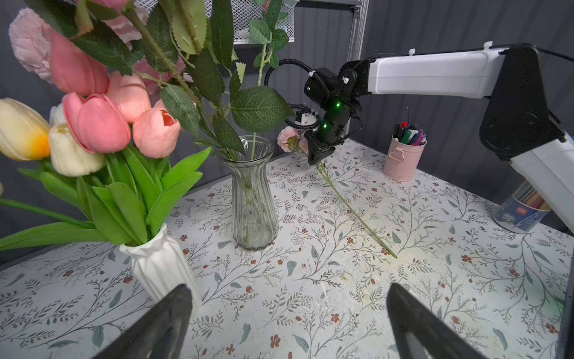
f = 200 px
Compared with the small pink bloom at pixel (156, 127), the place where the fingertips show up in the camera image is lower.
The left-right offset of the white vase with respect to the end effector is 16.0 cm left.
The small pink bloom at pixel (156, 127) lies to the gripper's left.
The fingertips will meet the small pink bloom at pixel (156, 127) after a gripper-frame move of 11.2 cm left, 4.7 cm up and 11.0 cm forward.
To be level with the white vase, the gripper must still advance 11.7 cm.
